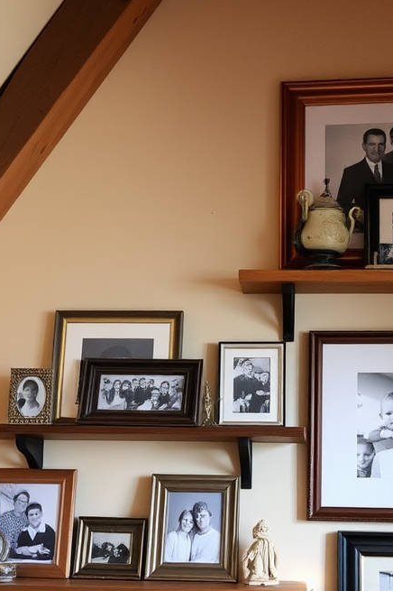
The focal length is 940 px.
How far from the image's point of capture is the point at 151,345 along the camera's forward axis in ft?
8.41

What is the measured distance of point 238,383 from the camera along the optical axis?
2510mm

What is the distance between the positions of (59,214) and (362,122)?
874mm

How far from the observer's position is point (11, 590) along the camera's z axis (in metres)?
2.28

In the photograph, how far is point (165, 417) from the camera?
2.43m

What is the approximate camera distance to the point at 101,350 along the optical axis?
258 cm

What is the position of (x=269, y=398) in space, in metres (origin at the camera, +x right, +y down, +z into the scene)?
(0.19, 0.28, 2.49)

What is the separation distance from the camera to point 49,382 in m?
2.51

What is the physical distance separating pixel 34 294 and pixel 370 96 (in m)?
1.07

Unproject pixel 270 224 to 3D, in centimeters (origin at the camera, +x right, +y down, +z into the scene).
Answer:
(20, -19, 261)

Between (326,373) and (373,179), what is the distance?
55 cm

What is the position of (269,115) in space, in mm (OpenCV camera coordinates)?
(204, -495, 2673)

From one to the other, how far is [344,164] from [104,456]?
1.03 m

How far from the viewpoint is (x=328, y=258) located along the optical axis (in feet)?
7.91

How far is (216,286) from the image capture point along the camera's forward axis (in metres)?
2.59

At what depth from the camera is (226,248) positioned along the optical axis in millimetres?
2610

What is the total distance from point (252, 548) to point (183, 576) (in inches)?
8.0

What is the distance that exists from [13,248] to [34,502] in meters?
0.71
